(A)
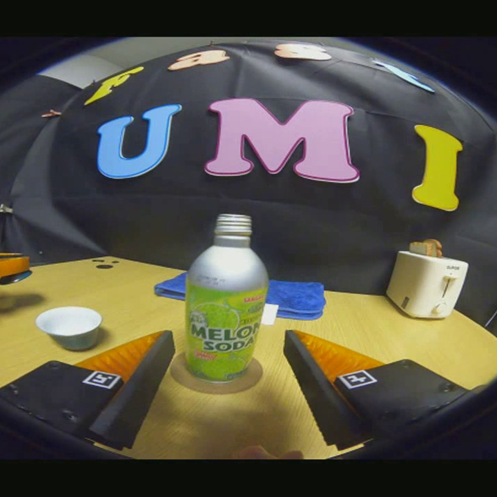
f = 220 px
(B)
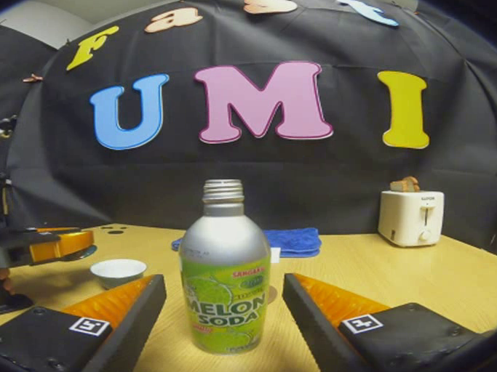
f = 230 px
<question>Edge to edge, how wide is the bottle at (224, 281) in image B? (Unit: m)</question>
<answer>Roughly 0.057 metres</answer>
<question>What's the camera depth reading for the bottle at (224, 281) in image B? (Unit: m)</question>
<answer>Roughly 0.128 metres</answer>
